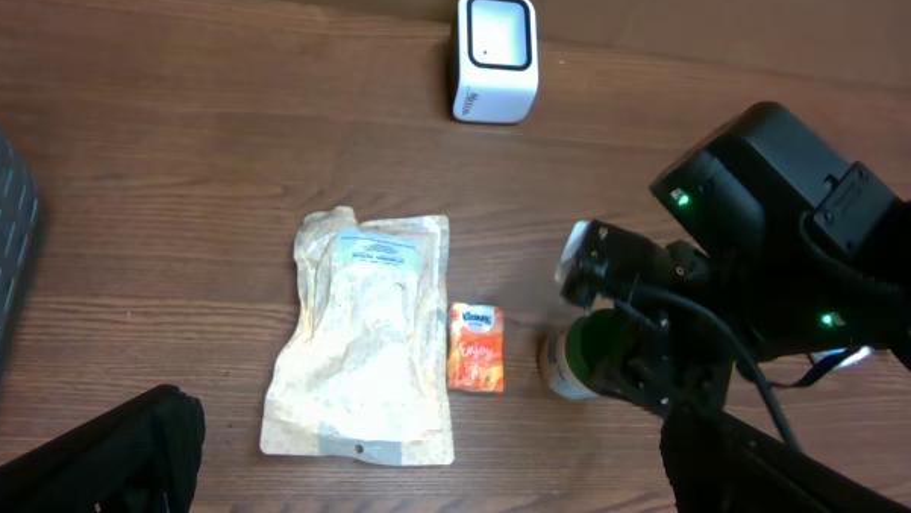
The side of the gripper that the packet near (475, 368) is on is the right.
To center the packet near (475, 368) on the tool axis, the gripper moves 4.1 centimeters right and 21.7 centimeters down.
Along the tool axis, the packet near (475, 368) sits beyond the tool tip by 26.7 centimeters.
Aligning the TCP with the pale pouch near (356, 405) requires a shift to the left.
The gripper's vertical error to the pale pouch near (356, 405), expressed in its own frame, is 22.6 centimeters down.
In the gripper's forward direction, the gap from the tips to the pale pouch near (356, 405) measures 23.1 centimeters.
